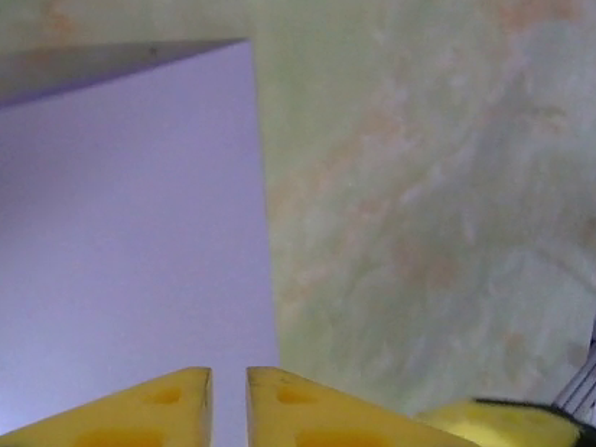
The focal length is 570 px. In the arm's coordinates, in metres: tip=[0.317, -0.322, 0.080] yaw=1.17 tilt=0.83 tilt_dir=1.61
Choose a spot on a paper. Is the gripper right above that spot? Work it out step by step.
Paper: at (100, 225)
Going straight down, the gripper lands at: (57, 269)
Offset right in the picture ≈ 0.013 m
Offset up in the picture ≈ 0.009 m
Picture right, in the arm's axes = (cos(yaw), sin(yaw)) = (cos(1.17), sin(1.17)) = (0.390, 0.921)
Picture up, in the arm's axes = (-sin(yaw), cos(yaw)) = (-0.921, 0.390)
Move = offset right · picture right + offset up · picture up = 0.013 · (0.390, 0.921) + 0.009 · (-0.921, 0.390) = (-0.003, 0.015) m
New position = tip + move = (0.317, -0.322) + (-0.003, 0.015) = (0.314, -0.307) m
Length of the move = √((-0.003)² + 0.015²) = 0.015 m
Lined up (within 0.02 m)? 0.015 < 0.02, so yes
